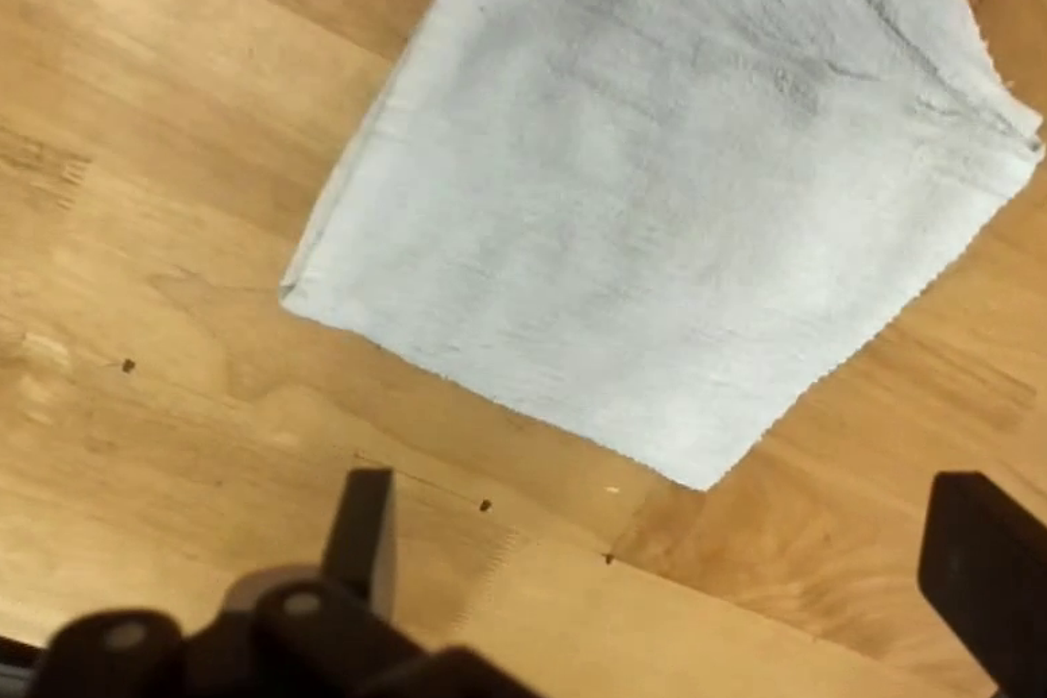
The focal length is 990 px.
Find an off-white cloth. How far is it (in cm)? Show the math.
Pixel: (691, 147)
Edge pixels: (418, 26), (910, 299)
Apparent size = sqrt((910 - 418)^2 + (299 - 26)^2) = 563 px
Physical size ≈ 22.3 cm
Distance = focal length * physical size / apparent size = 990 * 22.3 / 563 = 39.2 cm
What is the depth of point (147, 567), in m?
0.436
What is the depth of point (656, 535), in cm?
45.4
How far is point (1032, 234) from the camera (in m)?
0.402
